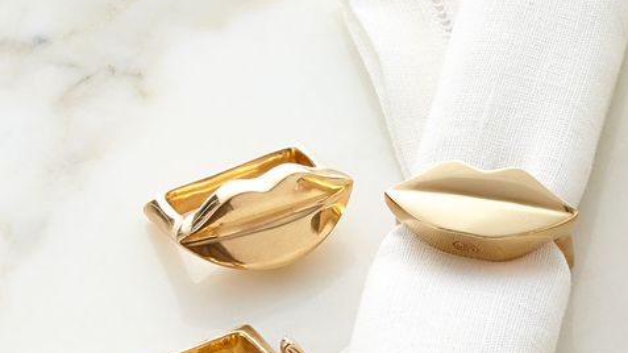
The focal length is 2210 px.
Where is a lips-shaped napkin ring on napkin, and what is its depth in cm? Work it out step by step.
Pixel: (483, 212)
Opposite edges: (385, 196), (574, 224)
Size in pixels = √((574 - 385)² + (224 - 196)²) = 191 px
True size ≈ 5.3 cm
Depth = focal length × true size / size in pixels = 2210 × 5.3 / 191 = 61.3 cm
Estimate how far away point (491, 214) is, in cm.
60.5
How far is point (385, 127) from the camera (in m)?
0.680
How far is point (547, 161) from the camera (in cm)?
63.3
